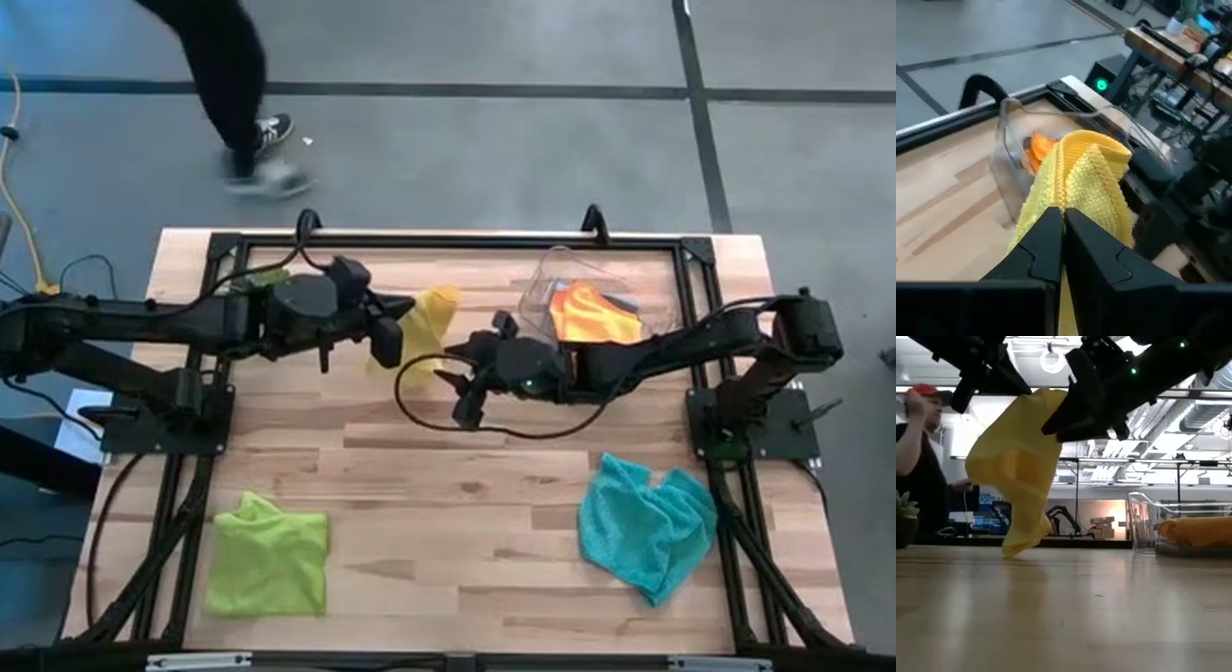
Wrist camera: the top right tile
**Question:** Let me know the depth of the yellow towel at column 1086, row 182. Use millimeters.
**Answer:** 130 mm

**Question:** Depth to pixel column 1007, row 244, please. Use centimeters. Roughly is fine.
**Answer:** 38 cm

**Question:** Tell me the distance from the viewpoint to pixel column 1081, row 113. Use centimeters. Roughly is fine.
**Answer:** 66 cm

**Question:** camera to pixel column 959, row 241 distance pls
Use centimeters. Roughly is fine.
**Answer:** 35 cm

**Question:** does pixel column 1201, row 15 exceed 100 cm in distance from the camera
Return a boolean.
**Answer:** true

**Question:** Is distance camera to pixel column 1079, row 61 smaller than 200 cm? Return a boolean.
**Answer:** false

